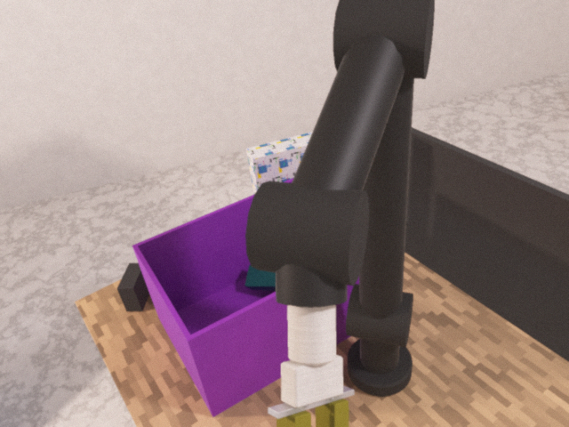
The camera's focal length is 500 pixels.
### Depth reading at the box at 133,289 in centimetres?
About 112.3 cm

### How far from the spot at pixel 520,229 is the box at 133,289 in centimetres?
About 88.7 cm

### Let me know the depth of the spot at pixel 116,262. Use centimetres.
About 278.6 cm

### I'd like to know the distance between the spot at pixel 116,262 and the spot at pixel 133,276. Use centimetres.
About 174.4 cm

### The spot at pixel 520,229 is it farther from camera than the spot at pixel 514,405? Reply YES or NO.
YES

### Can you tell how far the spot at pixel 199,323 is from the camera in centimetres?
About 111.6 cm

